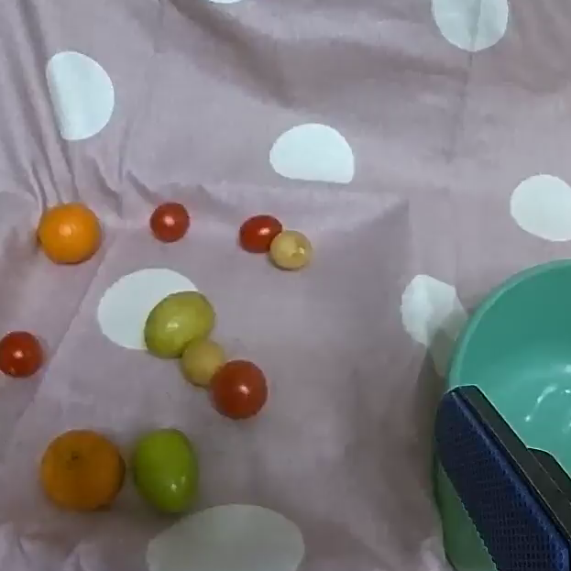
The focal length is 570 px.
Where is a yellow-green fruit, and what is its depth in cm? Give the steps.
Pixel: (179, 322)
Opposite edges: (146, 346), (207, 300)
Apparent size = √((207 − 146)² + (346 − 300)²) = 76 px
Real size ≈ 4.5 cm
Distance = focal length × real size / apparent size = 570 × 4.5 / 76 = 33.8 cm
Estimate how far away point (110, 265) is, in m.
0.40
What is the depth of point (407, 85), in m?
0.42
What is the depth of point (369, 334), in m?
0.32
